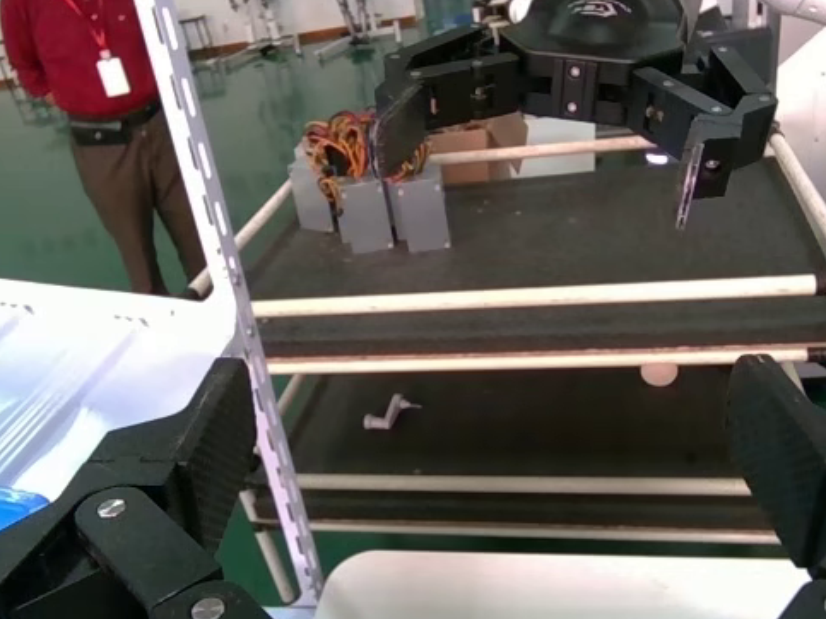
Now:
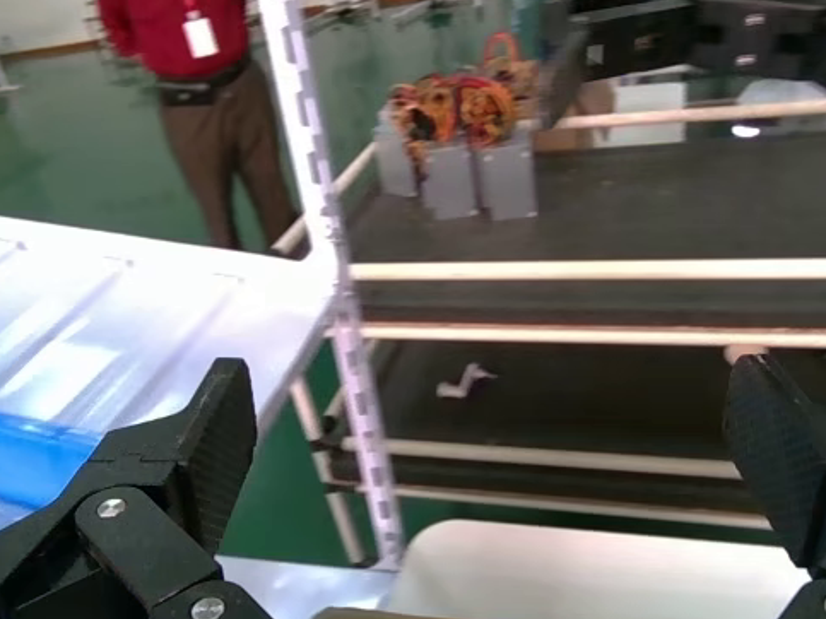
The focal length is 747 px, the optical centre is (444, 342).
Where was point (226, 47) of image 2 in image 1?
[139, 86]
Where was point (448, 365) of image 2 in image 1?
[372, 398]
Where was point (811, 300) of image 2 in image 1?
[711, 318]
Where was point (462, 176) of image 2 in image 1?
[378, 211]
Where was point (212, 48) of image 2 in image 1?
[125, 88]
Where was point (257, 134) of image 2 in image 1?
[173, 173]
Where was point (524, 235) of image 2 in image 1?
[439, 266]
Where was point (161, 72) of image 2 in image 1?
[73, 112]
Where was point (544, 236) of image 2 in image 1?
[459, 267]
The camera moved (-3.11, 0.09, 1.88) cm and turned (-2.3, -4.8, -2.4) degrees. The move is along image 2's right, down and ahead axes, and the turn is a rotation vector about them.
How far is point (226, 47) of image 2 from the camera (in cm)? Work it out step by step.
Match in image 1: (139, 86)
Lens distortion: small
Corrected for the turn = (139, 86) rotated by (2.3, 4.8, 2.4) degrees = (217, 49)
Disparity in x = 217 - 226 = -9 px, too small to triangulate
Depth: about 249.0 cm
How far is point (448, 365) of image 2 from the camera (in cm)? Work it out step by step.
Match in image 1: (372, 398)
Lens distortion: small
Corrected for the turn = (372, 398) rotated by (2.3, 4.8, 2.4) degrees = (433, 366)
Disparity in x = 433 - 448 = -15 px
Pixels from centre = 433 - 444 = -11 px
Depth = (focal length * move right - pixels from centre * move ahead) / disparity = (747 * (-3.11) - (-11) * 1.88) / (-15) = (-2323.17 - (-20.68)) / (-15) = -2302.49 / (-15) = 153.5 cm
